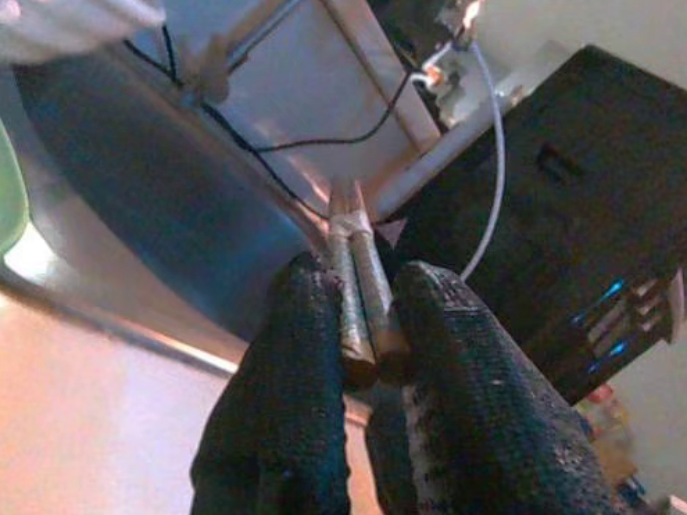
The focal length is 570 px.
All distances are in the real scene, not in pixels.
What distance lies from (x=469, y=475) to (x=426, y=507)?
11mm

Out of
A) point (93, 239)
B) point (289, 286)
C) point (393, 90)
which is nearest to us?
point (289, 286)

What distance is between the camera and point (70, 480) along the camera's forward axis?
0.419ft

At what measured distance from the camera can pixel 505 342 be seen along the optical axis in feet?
0.251

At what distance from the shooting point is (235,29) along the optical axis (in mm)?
585

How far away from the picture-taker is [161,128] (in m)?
0.547

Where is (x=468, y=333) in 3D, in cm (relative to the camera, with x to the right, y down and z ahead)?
(1.7, 1.0, 7.7)

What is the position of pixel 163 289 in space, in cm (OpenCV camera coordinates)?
(-7.5, 1.3, 22.8)

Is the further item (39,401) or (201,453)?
(39,401)

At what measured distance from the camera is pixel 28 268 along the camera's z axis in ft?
0.515

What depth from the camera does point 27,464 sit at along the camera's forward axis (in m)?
0.121

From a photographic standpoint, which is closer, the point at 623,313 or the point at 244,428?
the point at 244,428

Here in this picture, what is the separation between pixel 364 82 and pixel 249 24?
0.196 metres

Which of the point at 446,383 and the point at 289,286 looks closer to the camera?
the point at 446,383

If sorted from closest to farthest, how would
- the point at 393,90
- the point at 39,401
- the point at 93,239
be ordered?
1. the point at 39,401
2. the point at 93,239
3. the point at 393,90

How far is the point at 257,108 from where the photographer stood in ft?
2.266

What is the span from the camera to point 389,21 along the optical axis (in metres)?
0.707

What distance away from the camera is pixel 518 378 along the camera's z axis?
0.229 feet

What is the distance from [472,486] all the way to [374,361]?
26 millimetres

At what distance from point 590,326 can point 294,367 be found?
67.5 cm

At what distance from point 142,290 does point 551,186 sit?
0.594 m

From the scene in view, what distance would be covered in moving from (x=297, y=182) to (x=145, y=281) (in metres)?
0.595

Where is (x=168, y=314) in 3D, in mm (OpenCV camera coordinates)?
(-69, 22, 217)
